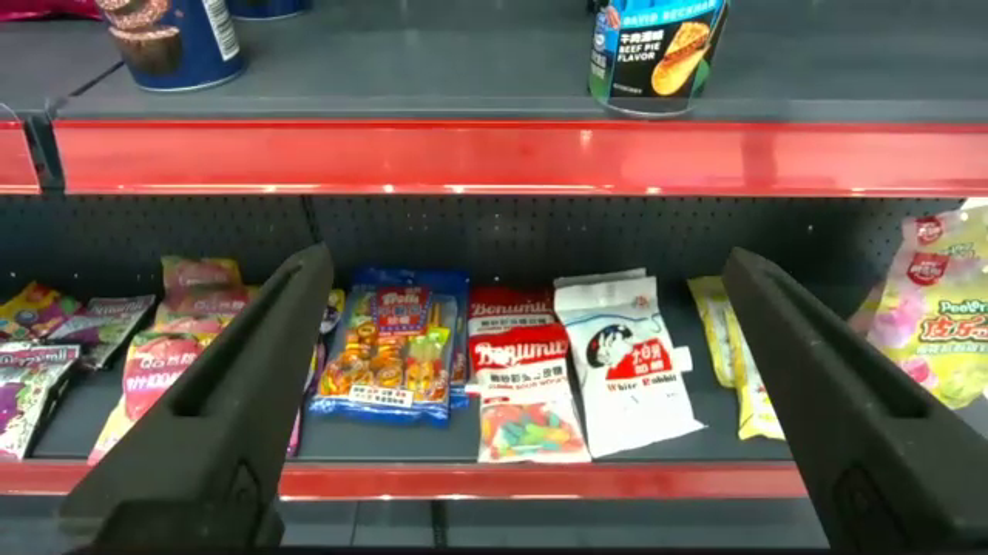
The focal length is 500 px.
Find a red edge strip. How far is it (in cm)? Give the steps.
Location: (283, 156)
Endpoints: (521, 121), (521, 193)
Span in the image = 193 - 121 = 72 px
Real span ~ 3.9 cm
Depth = focal length * real span / span in the image = 500 * 3.9 / 72 = 27.1 cm
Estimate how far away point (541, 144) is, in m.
0.270
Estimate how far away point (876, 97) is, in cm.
27.0
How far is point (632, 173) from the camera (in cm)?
27.4
